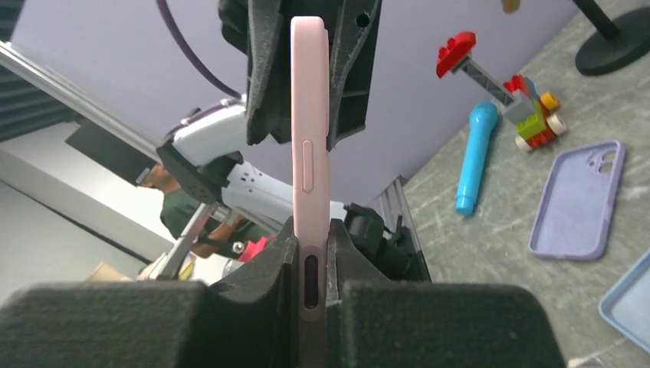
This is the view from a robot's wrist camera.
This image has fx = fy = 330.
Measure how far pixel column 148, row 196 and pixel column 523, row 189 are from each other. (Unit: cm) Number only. 340.4
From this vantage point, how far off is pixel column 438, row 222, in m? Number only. 0.588
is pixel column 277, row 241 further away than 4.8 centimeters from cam Yes
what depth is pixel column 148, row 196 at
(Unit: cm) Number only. 319.1
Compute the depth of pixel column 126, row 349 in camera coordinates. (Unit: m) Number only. 0.030
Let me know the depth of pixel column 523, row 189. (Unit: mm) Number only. 464
